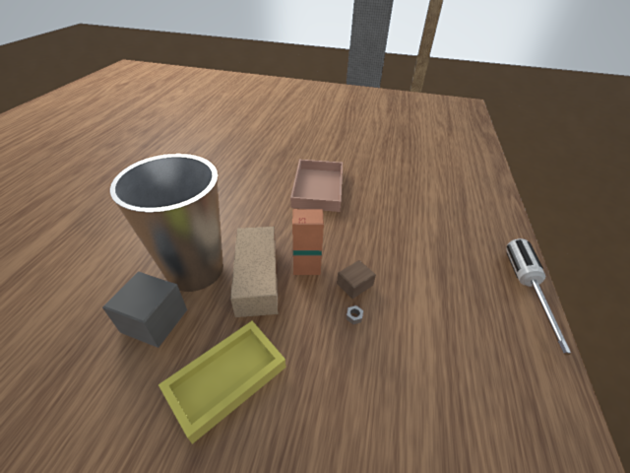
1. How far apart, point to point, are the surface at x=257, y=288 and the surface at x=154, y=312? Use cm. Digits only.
7.6
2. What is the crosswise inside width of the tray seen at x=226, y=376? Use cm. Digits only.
3.2
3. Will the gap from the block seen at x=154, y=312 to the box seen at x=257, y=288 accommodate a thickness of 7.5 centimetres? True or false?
false
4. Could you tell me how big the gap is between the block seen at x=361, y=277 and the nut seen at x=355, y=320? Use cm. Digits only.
1.1
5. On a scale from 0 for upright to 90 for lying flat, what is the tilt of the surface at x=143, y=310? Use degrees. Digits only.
89
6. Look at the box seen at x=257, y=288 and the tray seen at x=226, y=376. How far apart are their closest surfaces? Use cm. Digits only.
1.2
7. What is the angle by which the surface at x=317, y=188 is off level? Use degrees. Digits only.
0
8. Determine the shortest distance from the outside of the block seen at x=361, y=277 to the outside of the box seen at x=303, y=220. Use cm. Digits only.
1.8
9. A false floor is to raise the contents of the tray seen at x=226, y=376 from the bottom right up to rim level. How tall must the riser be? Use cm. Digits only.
0.8
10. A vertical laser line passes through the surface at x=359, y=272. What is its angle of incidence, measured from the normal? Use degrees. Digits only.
0
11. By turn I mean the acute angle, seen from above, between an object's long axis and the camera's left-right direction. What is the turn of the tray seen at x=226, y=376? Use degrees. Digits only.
42
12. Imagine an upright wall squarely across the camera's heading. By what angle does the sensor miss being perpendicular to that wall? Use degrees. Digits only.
47
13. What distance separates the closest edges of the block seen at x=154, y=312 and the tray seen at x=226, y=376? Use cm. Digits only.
3.4
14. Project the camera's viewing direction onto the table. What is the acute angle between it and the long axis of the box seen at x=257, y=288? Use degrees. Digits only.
8
